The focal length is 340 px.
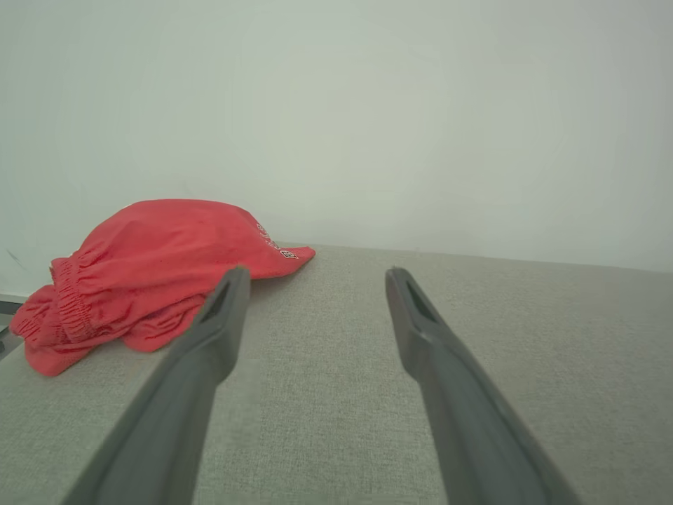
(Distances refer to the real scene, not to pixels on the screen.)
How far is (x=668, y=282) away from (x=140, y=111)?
0.860 metres

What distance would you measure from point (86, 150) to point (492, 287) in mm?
744

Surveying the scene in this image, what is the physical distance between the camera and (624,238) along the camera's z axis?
0.676 metres

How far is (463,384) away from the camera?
70mm

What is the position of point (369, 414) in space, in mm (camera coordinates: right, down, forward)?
(23, 116, 241)

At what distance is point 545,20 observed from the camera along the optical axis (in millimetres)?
544

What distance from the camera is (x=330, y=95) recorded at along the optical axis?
586 mm

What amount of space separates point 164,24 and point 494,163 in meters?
0.610

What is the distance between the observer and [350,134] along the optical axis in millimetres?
609

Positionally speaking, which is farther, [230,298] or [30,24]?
[30,24]

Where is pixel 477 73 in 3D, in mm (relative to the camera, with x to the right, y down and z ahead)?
(223, -287, 573)

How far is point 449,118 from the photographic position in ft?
1.965

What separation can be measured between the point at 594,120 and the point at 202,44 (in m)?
0.665

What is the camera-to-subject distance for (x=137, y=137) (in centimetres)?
61.4

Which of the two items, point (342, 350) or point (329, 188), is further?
point (329, 188)

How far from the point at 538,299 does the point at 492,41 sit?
0.416 m

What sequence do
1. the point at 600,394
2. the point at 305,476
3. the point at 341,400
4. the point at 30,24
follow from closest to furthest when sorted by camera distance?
1. the point at 305,476
2. the point at 341,400
3. the point at 600,394
4. the point at 30,24

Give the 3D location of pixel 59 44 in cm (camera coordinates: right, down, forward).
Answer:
(-49.1, -37.2, 55.4)

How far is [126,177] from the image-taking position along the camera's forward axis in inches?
25.30

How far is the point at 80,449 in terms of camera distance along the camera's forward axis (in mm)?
202

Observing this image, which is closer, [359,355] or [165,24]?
[359,355]

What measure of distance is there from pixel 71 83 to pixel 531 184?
33.71 inches

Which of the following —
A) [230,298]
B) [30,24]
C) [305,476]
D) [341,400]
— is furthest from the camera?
[30,24]
